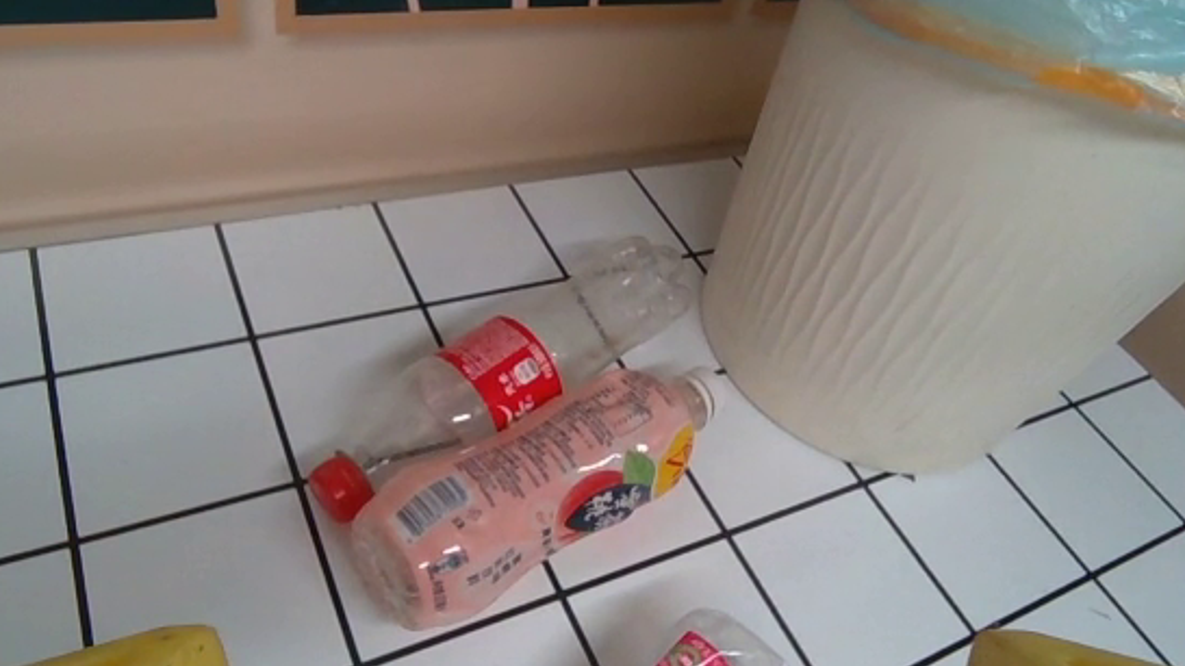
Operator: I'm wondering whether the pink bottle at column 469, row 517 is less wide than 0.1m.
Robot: Yes.
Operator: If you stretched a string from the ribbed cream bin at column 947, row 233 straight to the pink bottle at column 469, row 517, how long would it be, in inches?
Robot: 9.5in.
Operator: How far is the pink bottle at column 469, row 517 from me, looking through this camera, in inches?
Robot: 14.2in.
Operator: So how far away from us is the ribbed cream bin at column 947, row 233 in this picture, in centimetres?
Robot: 37.9cm.
